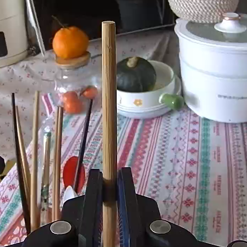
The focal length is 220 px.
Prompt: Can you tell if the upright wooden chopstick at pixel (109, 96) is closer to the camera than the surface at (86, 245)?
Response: no

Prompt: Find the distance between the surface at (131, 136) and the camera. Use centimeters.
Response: about 53.7 centimeters

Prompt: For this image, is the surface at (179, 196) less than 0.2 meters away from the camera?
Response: no

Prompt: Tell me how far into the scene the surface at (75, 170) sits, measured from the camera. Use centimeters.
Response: about 26.7 centimeters

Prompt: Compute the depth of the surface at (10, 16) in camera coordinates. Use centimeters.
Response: about 65.1 centimeters

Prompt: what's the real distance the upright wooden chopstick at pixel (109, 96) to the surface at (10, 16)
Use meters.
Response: about 0.678 meters

